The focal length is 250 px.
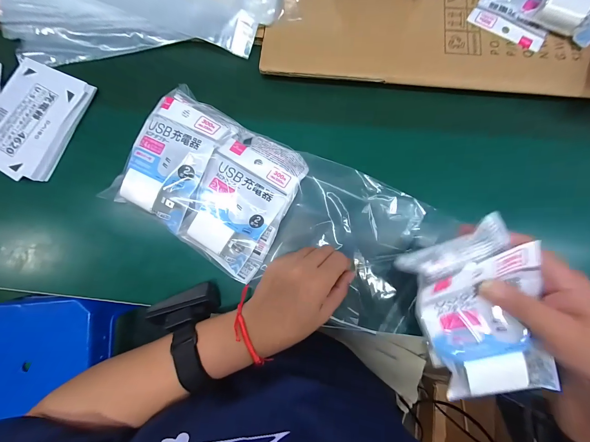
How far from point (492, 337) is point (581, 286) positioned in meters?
0.072

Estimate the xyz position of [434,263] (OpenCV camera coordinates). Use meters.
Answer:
(0.117, 0.036, 0.209)

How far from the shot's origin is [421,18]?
0.340m

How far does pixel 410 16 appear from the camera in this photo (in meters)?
0.340

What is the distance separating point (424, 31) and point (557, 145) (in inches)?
10.96

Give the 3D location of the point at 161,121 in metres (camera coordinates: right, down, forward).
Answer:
(-0.148, -0.110, 0.276)

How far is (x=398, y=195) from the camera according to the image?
285 millimetres

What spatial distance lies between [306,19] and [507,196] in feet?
1.501

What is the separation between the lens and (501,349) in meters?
0.208

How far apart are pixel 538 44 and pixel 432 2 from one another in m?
0.146

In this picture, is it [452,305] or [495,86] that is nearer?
[452,305]

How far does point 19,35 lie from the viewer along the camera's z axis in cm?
35.8

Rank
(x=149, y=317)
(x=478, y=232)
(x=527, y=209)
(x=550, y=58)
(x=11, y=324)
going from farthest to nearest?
(x=11, y=324)
(x=527, y=209)
(x=550, y=58)
(x=149, y=317)
(x=478, y=232)

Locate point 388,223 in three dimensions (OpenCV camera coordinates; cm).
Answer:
(10.8, 0.3, 28.9)

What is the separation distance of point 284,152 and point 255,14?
199 mm

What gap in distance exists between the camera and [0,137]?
0.331 m

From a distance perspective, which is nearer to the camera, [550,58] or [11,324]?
[550,58]

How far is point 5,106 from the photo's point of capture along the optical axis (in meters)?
0.339

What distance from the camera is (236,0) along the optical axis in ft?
1.097

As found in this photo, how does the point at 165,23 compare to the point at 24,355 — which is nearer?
the point at 165,23

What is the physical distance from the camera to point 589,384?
20.4cm

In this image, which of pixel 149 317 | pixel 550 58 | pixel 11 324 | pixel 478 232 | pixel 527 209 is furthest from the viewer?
pixel 11 324

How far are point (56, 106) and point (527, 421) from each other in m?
0.663
